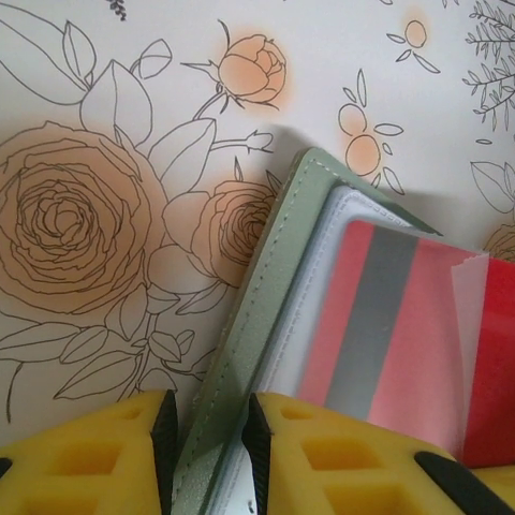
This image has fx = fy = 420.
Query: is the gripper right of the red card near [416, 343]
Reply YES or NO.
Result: NO
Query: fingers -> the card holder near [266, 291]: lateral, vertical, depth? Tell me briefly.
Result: About 1.2 cm to the right, 2.3 cm up and 1.4 cm forward.
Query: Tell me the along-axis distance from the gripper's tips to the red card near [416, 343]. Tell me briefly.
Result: I'd say 1.3 cm.
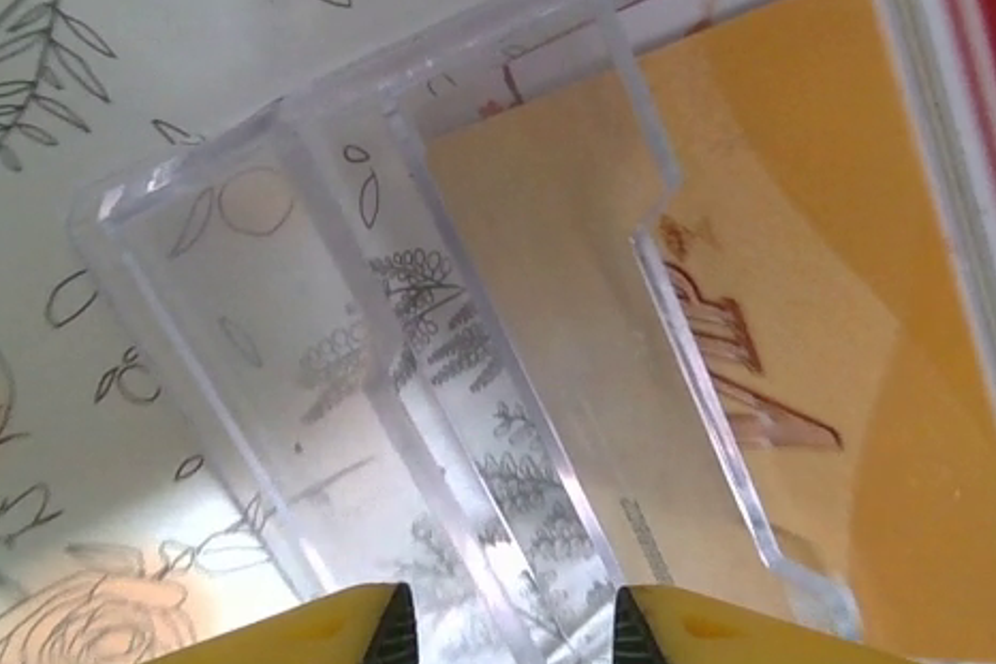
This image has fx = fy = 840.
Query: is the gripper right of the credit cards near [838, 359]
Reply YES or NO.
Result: NO
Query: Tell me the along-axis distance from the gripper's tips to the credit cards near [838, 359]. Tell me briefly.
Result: I'd say 1.3 cm.
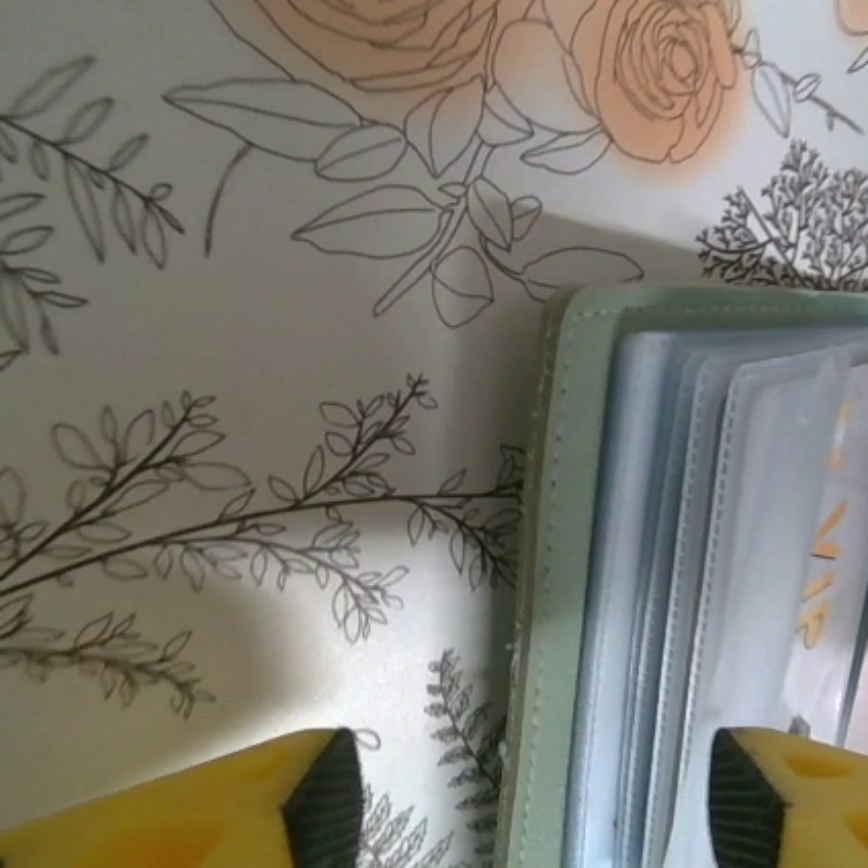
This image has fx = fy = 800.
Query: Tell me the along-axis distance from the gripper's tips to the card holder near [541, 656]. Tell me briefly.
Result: I'd say 2.2 cm.
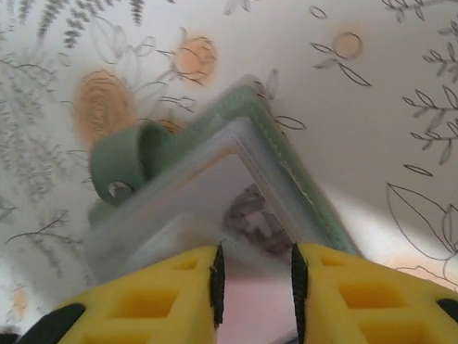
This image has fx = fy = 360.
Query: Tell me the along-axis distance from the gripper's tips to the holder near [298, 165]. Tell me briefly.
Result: I'd say 3.5 cm.
